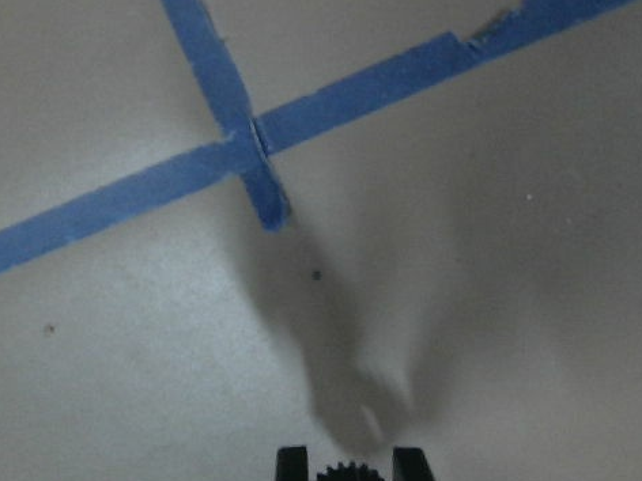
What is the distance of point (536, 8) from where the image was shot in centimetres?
14.5

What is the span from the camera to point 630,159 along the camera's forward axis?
0.504 feet

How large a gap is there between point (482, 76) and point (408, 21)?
0.022 metres

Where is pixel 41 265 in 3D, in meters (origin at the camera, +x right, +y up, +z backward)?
(-0.074, -0.007, -0.164)

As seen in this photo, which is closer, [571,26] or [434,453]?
[571,26]

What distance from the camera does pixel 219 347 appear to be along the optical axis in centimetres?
16.9

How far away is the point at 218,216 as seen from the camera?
0.159 meters

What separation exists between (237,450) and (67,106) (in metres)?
0.103

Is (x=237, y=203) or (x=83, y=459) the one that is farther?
(x=83, y=459)

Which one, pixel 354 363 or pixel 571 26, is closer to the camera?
pixel 571 26

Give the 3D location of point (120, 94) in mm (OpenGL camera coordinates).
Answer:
(-49, 35, -152)

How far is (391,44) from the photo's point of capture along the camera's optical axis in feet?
0.485

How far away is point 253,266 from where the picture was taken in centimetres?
16.3

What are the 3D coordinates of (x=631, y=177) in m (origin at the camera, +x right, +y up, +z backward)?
(0.076, 0.015, -0.155)

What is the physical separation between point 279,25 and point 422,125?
1.62 inches

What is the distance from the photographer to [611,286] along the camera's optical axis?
0.532 ft

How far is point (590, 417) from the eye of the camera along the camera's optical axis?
6.77 inches

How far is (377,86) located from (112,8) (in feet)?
0.212

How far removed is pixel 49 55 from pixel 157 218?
46 millimetres

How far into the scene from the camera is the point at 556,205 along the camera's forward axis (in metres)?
0.157
